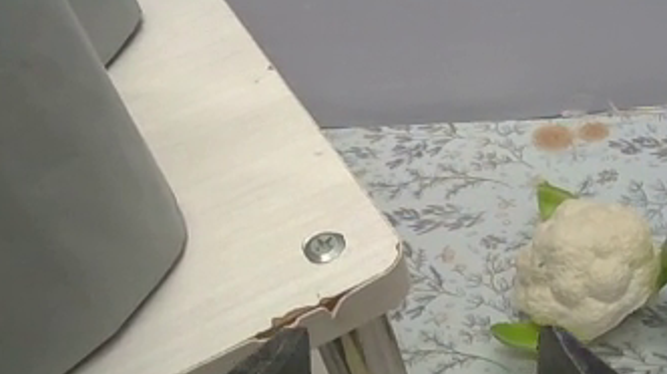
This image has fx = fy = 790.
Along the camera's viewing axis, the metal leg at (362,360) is 0.24 m out.
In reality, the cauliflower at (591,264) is 0.09 m wide.
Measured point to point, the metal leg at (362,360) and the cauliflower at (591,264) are 0.34 m apart.
